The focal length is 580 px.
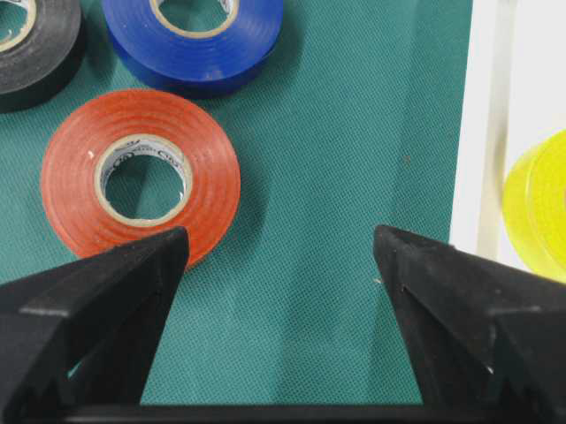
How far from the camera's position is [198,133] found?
0.23 metres

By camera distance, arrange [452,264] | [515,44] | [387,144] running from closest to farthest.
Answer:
[452,264], [387,144], [515,44]

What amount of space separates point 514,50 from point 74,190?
0.22m

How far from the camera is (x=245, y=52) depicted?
23.7cm

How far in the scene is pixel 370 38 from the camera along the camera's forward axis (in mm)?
271

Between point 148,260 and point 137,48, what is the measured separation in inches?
5.21

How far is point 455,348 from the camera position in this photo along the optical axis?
0.401 ft

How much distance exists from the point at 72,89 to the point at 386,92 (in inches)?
5.45

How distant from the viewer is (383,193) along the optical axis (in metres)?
0.26

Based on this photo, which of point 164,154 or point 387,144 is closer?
point 164,154

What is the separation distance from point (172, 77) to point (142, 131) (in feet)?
0.08

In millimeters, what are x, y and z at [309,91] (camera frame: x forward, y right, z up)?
(259, 13, 58)

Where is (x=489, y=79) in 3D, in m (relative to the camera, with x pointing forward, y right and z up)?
(0.232, 0.085, 0.057)

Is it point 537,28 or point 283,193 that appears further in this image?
point 537,28

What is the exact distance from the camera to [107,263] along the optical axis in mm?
116

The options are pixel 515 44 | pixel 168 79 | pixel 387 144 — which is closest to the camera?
pixel 168 79

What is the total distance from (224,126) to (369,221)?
75 mm

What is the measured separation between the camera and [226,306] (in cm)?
23.3

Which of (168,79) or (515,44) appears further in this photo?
(515,44)

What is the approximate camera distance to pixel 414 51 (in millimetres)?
274

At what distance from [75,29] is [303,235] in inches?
4.86

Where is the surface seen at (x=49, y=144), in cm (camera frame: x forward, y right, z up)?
(21.4, -8.6, 2.8)

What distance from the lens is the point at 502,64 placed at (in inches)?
11.01
